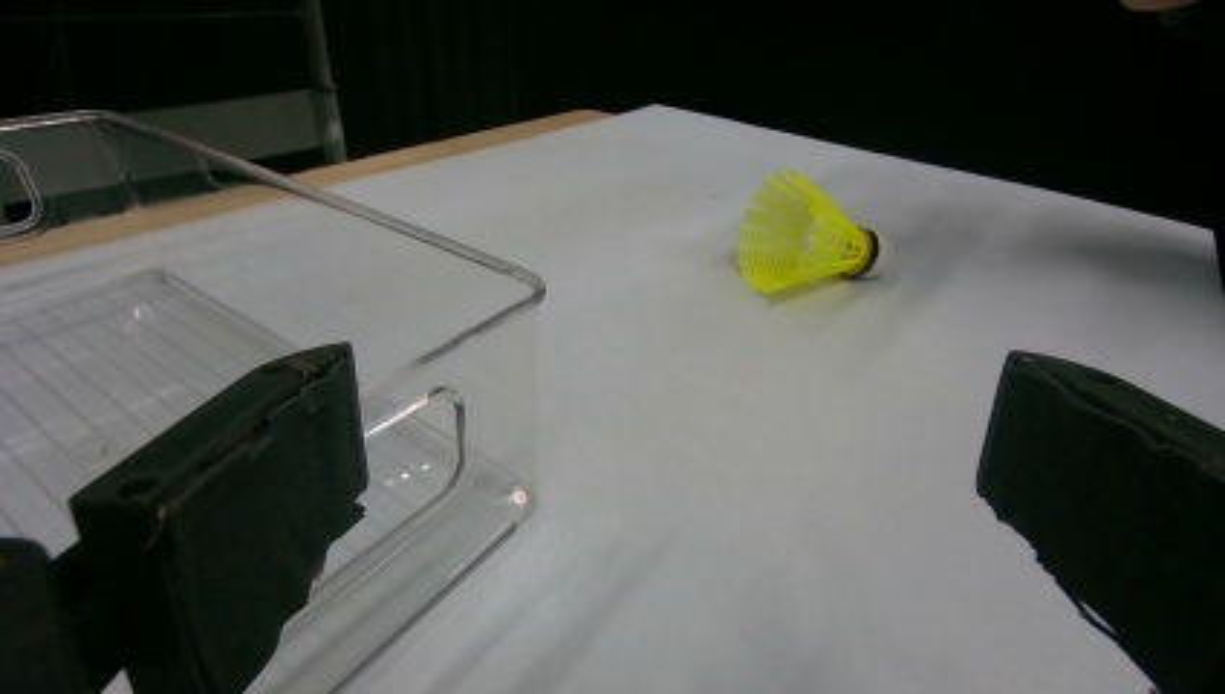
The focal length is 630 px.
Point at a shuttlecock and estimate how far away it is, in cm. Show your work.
Position in the image: (801, 235)
Endpoints: (761, 290), (836, 202)
Size in pixels = √((836 − 761)² + (290 − 202)²) = 116 px
True size ≈ 6.1 cm
Distance from the camera = focal length × true size ÷ size in pixels = 630 × 6.1 ÷ 116 = 33.1 cm
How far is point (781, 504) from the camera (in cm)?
20.5
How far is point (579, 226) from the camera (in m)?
0.393
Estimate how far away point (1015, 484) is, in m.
0.082
